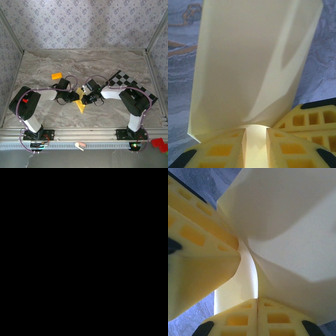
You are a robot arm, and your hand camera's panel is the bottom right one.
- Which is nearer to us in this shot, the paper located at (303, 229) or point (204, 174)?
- The paper located at (303, 229)
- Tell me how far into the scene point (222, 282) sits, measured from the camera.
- About 0.074 m
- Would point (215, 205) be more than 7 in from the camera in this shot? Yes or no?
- No
